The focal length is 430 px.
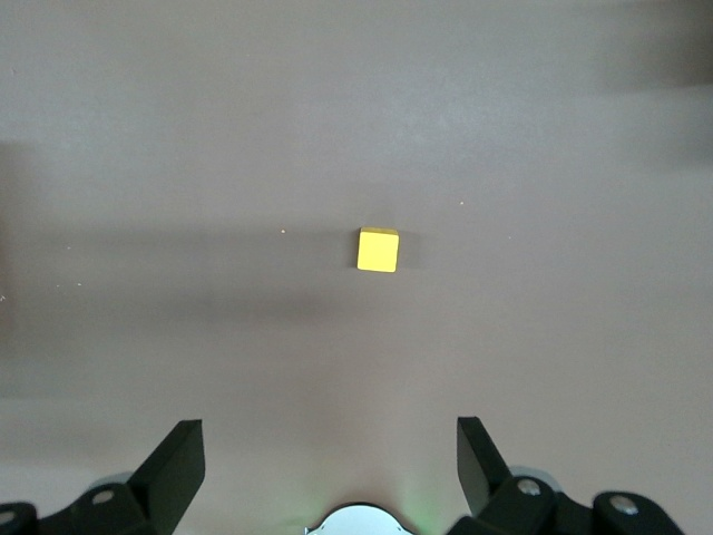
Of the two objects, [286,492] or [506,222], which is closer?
[506,222]

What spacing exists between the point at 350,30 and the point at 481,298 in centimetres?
39.5

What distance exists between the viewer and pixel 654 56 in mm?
527

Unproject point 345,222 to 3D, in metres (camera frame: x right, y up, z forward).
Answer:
(-0.018, 0.065, 0.595)

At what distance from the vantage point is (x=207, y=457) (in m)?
0.700

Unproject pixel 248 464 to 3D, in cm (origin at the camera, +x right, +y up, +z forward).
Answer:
(-18.0, -31.8, 70.0)

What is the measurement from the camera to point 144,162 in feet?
1.920

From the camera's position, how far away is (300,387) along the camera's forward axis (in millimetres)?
661

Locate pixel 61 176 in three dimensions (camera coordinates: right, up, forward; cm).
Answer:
(-41.4, 12.9, 59.4)

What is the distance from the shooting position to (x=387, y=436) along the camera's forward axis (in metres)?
0.677

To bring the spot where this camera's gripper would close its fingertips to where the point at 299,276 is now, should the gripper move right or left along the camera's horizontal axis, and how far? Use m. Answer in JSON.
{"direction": "left", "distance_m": 0.075}

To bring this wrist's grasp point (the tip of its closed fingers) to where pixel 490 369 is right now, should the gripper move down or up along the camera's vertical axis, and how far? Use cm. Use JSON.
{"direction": "down", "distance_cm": 9.0}

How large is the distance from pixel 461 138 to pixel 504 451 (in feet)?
1.581

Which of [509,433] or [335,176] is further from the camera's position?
[509,433]

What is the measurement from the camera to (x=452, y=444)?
676mm

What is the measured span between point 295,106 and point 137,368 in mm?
462

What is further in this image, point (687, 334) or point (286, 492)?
point (286, 492)

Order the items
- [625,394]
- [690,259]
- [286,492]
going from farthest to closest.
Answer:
[286,492] → [625,394] → [690,259]

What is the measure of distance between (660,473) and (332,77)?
0.772 m

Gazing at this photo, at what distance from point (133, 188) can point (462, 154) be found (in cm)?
45.3

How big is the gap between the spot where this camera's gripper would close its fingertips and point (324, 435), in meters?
0.557

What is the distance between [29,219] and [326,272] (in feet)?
1.421

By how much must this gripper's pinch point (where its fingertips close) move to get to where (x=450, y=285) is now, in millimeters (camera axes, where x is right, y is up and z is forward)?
(140, 36, 448)

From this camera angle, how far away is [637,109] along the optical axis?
1.784ft

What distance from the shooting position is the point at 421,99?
552 mm

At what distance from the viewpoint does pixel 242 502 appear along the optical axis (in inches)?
28.36

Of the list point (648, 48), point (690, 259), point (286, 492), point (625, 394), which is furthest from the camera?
point (286, 492)
